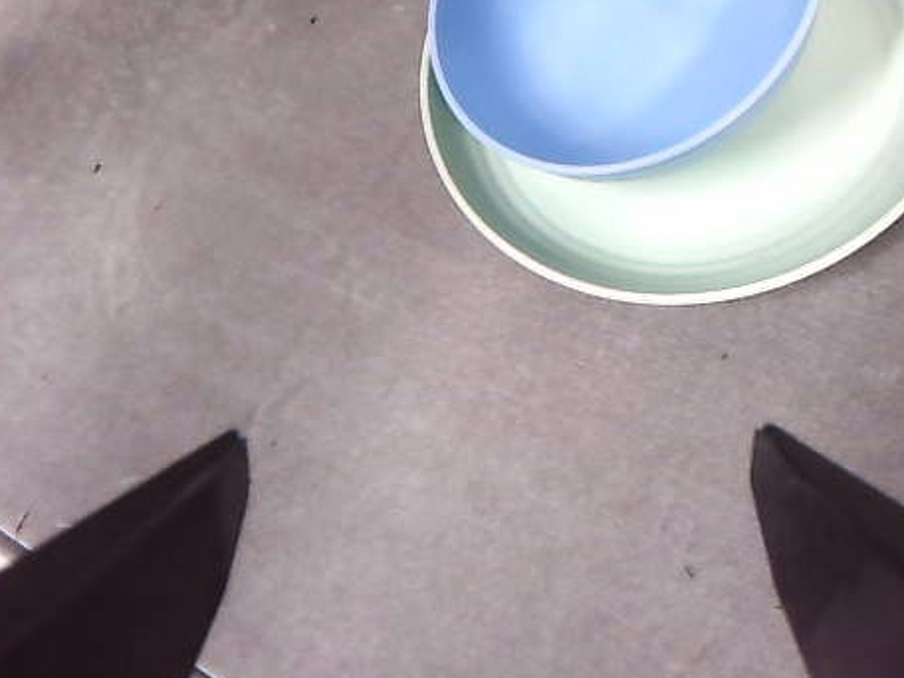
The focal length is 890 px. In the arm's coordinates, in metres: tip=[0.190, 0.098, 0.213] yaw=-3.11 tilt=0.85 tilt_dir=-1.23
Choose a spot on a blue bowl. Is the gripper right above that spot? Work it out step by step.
Blue bowl: pixel (609, 26)
Where the gripper would land: (693, 569)
Error right in the image ≈ -0.015 m
Error up in the image ≈ 0.205 m
Image right, in the arm's axes = (cos(yaw), sin(yaw)) = (cos(-3.11), sin(-3.11)) = (-1.000, -0.032)
Image up, in the arm's axes = (-sin(yaw), cos(yaw)) = (0.032, -1.000)
Move = error right × image right + error up × image up = -0.015 × (-1.000, -0.032) + 0.205 × (0.032, -1.000) = (0.022, -0.205) m
New position = tip + move = (0.190, 0.098) + (0.022, -0.205) = (0.212, -0.107) m
Distance to move = √(0.022² + (-0.205)²) = 0.206 m
Lined up (within 0.02 m)? 0.206 ≥ 0.02, so no
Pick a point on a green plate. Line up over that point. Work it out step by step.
Green plate: pixel (847, 141)
Where the gripper would land: (693, 569)
Error right in the image ≈ 0.067 m
Error up in the image ≈ 0.142 m
Image right, in the arm's axes = (cos(yaw), sin(yaw)) = (cos(-3.11), sin(-3.11)) = (-1.000, -0.032)
Image up, in the arm's axes = (-sin(yaw), cos(yaw)) = (0.032, -1.000)
Move = error right × image right + error up × image up = 0.067 × (-1.000, -0.032) + 0.142 × (0.032, -1.000) = (-0.062, -0.144) m
New position = tip + move = (0.190, 0.098) + (-0.062, -0.144) = (0.128, -0.046) m
Distance to move = √((-0.062)² + (-0.144)²) = 0.157 m
Lined up already (within 0.02 m)? 0.157 ≥ 0.02, so no
